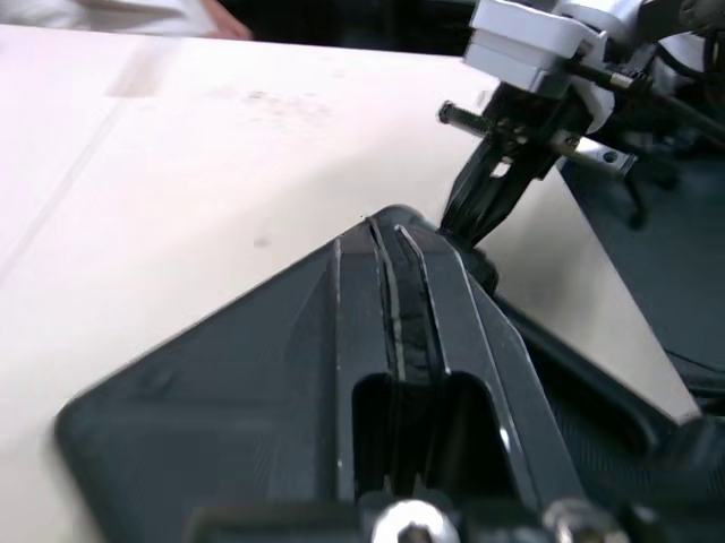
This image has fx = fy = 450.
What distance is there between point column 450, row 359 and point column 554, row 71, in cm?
16.5

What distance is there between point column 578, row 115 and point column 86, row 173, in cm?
39.1

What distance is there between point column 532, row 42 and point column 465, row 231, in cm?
10.5

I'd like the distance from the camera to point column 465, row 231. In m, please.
0.252

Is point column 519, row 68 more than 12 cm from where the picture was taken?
yes

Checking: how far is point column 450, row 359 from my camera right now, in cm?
5.8

